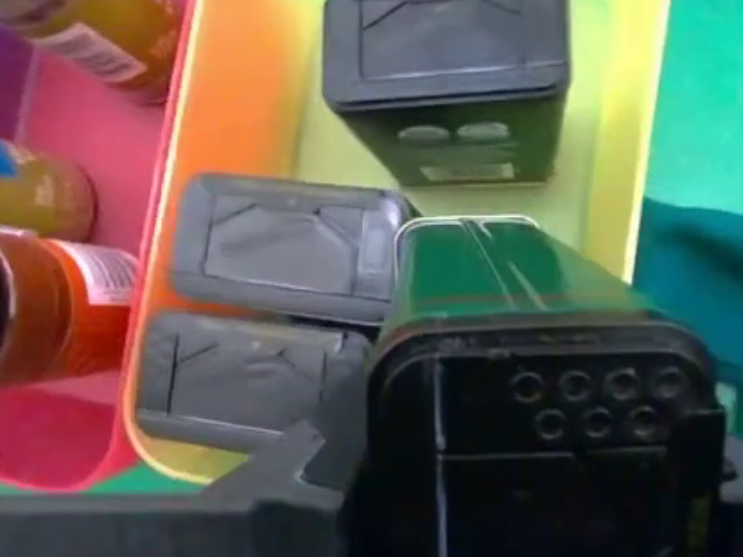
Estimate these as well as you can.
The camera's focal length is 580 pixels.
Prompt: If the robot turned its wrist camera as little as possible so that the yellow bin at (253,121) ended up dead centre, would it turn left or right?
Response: Left

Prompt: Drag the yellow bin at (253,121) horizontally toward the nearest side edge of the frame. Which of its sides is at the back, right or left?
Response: Right

